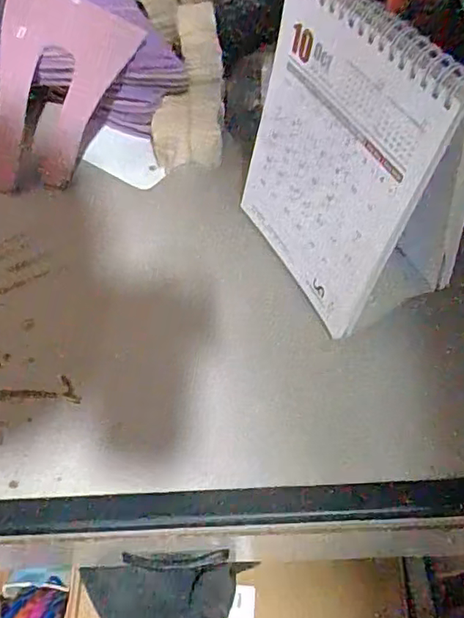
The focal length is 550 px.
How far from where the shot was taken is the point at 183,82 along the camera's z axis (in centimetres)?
46.3

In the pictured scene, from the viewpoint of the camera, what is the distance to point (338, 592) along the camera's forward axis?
1.713 ft

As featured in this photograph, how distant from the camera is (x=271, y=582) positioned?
522 millimetres

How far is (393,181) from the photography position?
0.967 feet

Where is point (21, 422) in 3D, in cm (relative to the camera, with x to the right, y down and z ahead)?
(-13.5, 7.3, 36.1)

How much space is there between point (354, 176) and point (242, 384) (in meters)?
0.154

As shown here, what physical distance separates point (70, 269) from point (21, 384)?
0.327 feet

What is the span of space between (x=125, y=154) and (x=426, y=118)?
30.5 cm

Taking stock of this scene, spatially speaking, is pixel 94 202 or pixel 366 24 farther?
pixel 94 202

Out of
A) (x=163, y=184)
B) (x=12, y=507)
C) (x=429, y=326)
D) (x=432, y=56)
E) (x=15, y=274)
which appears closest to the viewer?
(x=432, y=56)

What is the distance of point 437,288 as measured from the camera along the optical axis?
37.2 centimetres

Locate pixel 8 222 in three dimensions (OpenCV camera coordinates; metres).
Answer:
(-0.182, -0.070, 0.450)

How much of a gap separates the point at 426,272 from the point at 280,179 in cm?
11.9

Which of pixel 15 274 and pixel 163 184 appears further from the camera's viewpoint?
pixel 163 184

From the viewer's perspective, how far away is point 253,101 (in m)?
0.464

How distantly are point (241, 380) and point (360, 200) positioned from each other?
0.143 metres

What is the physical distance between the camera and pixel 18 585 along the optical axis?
544mm

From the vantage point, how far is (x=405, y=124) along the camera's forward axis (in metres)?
0.277

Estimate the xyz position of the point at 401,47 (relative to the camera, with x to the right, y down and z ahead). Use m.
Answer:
(0.082, -0.126, 0.262)

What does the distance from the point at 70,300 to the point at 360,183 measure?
228mm

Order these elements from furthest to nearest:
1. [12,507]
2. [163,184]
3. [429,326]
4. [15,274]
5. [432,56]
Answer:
[163,184], [15,274], [429,326], [12,507], [432,56]

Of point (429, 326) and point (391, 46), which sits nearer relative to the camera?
point (391, 46)

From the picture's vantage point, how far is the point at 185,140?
482 millimetres
